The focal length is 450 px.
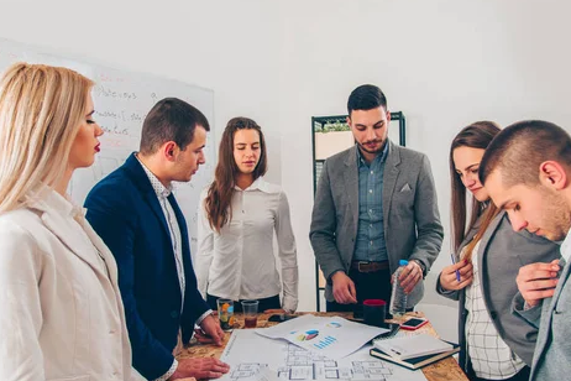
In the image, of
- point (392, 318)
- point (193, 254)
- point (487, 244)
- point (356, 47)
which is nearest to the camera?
point (487, 244)

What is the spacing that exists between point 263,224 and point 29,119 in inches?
68.1

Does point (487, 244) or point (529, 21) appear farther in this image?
point (529, 21)

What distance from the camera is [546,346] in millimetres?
997

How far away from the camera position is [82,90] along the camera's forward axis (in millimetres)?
1030

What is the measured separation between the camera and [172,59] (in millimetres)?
2995

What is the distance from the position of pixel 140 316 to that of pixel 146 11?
2.04 metres

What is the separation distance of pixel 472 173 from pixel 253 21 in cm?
267

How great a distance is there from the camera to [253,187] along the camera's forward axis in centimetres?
260

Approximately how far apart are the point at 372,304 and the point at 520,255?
0.53 meters

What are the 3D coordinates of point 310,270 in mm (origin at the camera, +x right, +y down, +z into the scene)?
(225, 708, 3961)

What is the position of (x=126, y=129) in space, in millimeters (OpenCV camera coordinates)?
(-877, -336, 2525)

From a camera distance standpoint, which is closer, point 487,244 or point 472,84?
point 487,244

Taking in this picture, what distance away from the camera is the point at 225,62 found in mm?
3502

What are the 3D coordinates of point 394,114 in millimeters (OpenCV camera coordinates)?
(849, -587, 3502)

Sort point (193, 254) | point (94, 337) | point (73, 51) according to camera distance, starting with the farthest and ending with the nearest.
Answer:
point (193, 254)
point (73, 51)
point (94, 337)

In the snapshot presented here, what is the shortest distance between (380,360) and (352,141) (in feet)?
7.67

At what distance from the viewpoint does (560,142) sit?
1019 mm

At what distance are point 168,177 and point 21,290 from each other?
0.86 metres

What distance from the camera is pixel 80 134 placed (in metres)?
1.05

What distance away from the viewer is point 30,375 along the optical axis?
791 millimetres

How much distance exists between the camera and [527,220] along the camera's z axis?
1.10 metres

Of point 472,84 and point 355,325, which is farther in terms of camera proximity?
point 472,84
